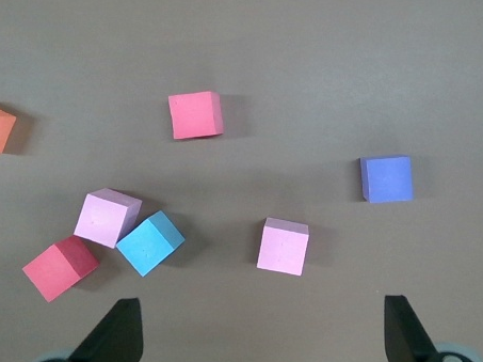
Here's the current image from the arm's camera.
### If the pink cube at [284, 237] were moved slightly rightward in the frame, would it get farther from the light blue block at [156, 237] in the image?
Yes.

### If a push sent the light blue block at [156, 237] sliding toward the pink cube at [284, 237], which direction would it head from the camera's viewpoint, right or left?
Right.

